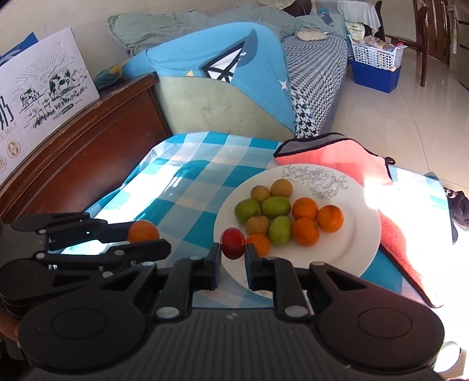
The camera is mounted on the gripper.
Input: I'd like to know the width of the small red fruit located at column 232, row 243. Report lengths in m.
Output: Approximately 0.017 m.
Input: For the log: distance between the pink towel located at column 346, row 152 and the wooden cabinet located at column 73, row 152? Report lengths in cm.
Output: I'd say 47.4 cm.
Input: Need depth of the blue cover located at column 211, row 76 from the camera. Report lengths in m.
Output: Roughly 0.377 m from the viewpoint.
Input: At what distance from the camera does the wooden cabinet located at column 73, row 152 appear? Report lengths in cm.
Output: 32.8 cm, roughly.
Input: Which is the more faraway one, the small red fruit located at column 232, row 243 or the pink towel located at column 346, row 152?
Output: The pink towel is the more distant one.
